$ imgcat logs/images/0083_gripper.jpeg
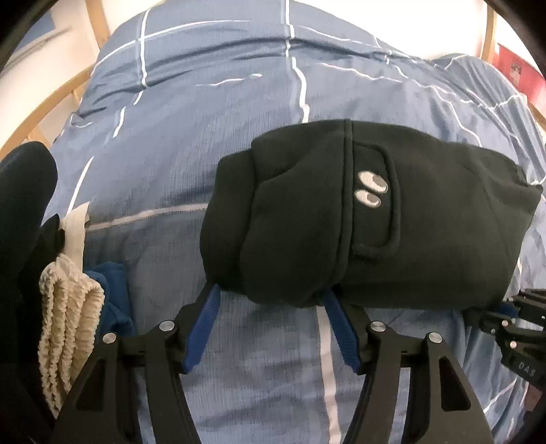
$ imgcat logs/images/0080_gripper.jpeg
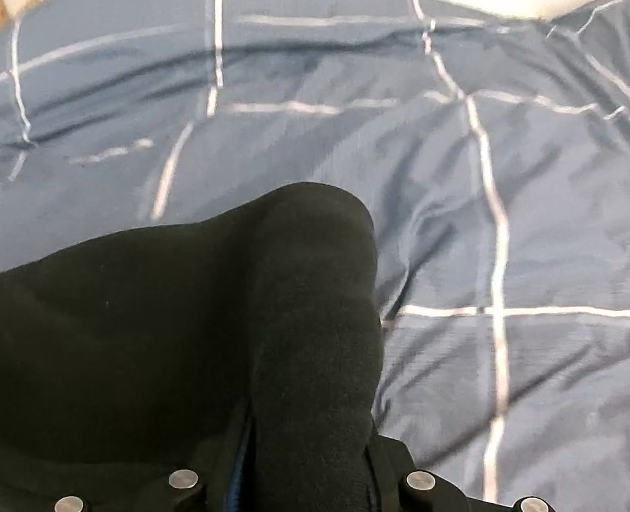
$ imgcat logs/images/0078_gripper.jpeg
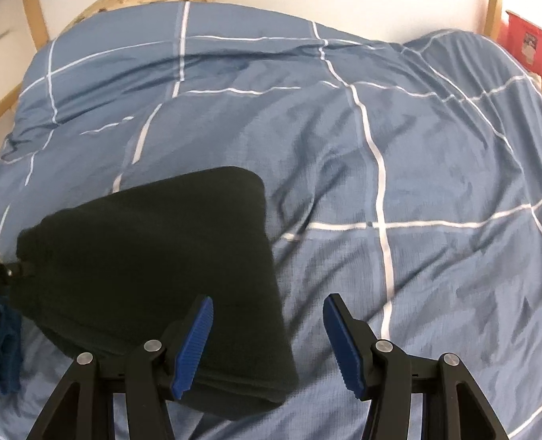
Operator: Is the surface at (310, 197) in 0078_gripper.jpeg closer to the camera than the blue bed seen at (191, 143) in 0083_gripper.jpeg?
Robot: Nope
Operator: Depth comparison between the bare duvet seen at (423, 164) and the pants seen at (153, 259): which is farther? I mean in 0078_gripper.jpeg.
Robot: The bare duvet
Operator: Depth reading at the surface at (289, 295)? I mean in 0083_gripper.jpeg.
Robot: 10.7cm
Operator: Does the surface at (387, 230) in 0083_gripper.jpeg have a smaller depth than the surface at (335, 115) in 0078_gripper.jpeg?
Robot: Yep
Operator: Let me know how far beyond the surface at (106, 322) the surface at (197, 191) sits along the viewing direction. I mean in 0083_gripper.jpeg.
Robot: 6.6cm
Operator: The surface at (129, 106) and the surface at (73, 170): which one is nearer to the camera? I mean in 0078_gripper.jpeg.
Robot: The surface at (73, 170)
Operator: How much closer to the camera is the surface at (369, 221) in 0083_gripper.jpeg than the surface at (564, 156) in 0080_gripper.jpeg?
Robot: 23.2cm
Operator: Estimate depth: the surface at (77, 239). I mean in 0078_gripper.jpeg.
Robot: 15.1cm
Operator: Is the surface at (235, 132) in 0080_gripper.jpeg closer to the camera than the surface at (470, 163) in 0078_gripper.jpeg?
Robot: Nope
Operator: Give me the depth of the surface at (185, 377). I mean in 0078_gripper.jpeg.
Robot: 6.5cm
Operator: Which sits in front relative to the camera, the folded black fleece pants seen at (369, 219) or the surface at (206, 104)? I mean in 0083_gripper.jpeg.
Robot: The folded black fleece pants seen at (369, 219)
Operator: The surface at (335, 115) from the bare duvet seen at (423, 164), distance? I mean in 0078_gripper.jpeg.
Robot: 13.4cm
